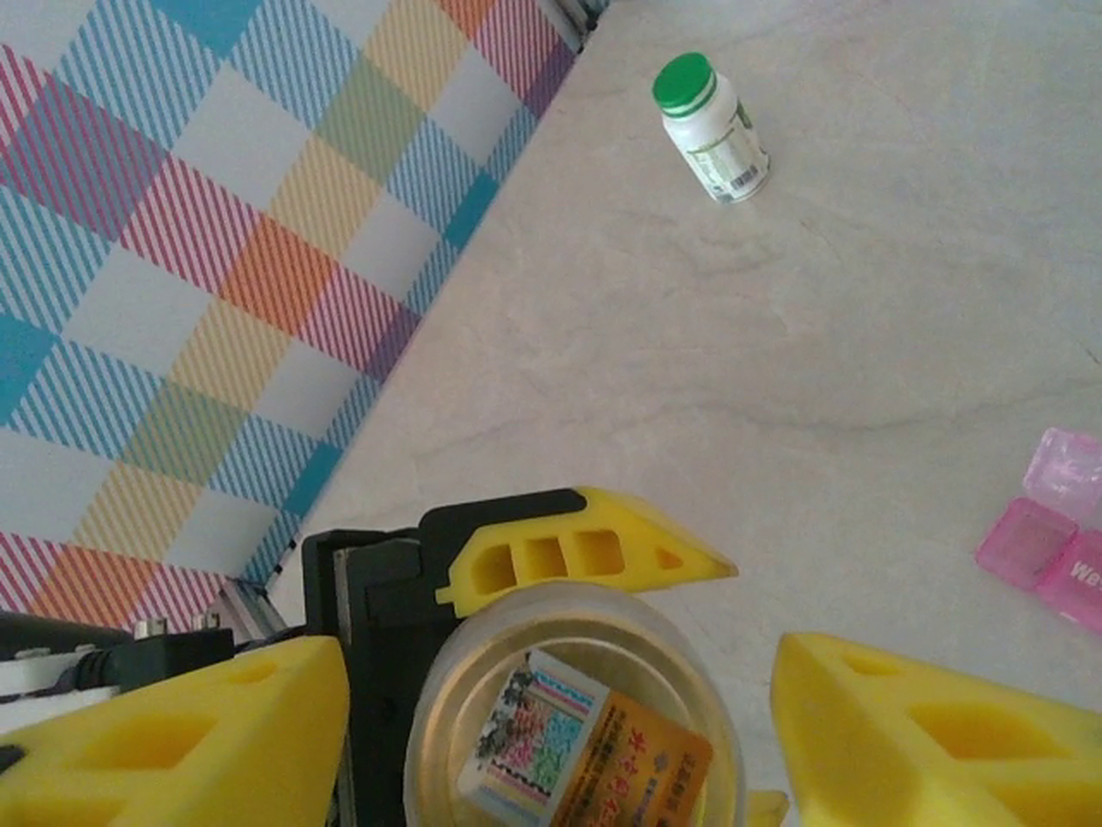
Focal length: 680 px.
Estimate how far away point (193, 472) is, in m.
0.66
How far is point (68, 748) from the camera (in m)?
0.06
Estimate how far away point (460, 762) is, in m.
0.09
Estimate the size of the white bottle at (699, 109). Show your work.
Physical size ≈ 11.1 cm
Edge pixels: (673, 60), (747, 197)
Size in pixels = √((747 − 673)² + (197 − 60)²) = 156 px
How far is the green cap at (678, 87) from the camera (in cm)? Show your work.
Physical size ≈ 3.9 cm
Edge pixels: (655, 99), (712, 70)
Size in pixels = √((712 − 655)² + (99 − 70)²) = 64 px
Distance from the camera = focal length × physical size ÷ size in pixels = 680 × 3.9 ÷ 64 = 41.4 cm
